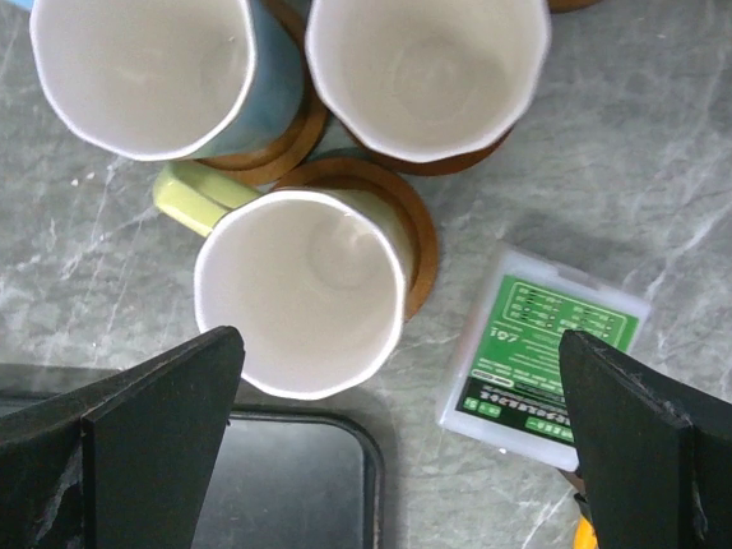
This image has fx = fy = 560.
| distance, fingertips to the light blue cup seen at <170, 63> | 19cm. |
